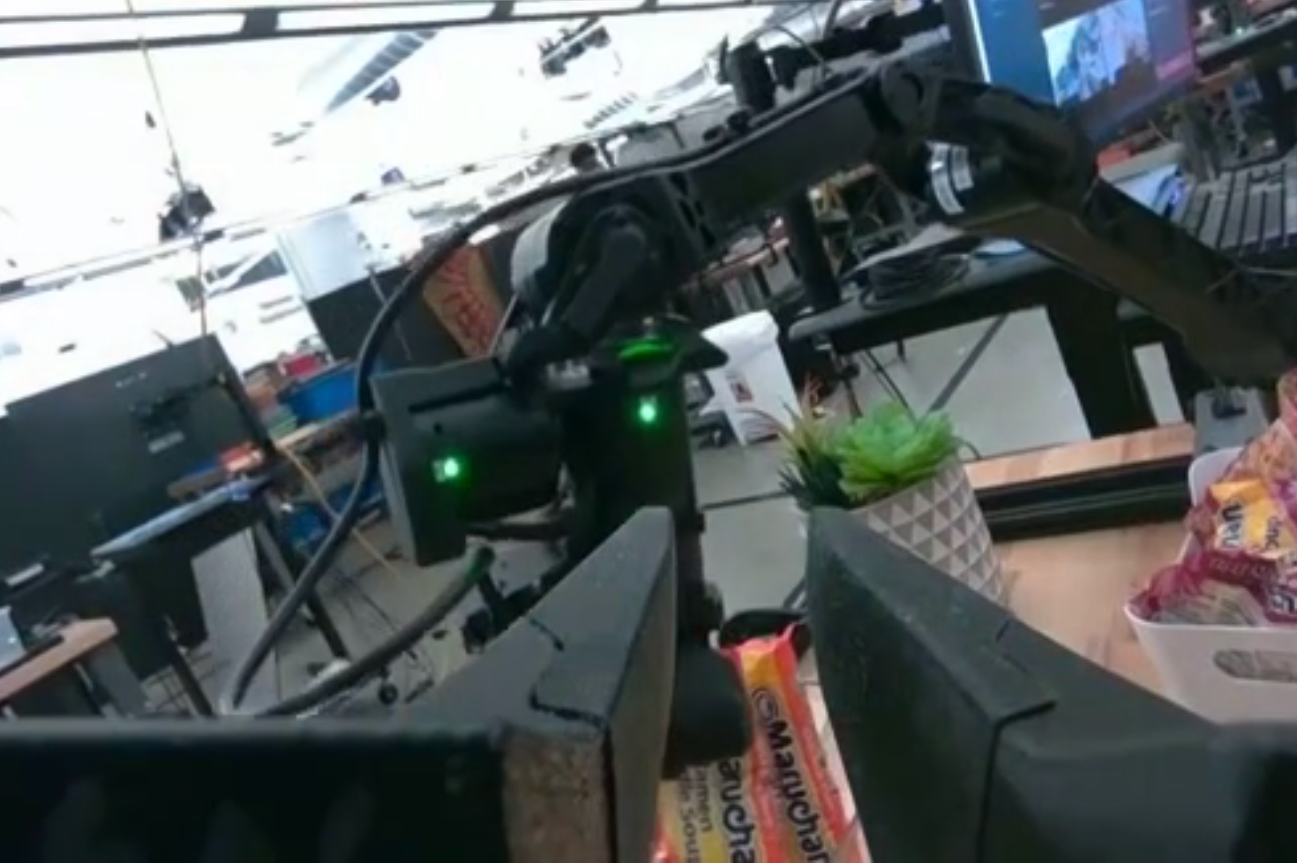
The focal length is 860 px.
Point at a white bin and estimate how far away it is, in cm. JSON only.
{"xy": [753, 382], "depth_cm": 438.5}
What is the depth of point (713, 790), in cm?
41.0
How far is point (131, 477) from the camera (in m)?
2.901
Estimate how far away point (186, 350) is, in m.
3.038
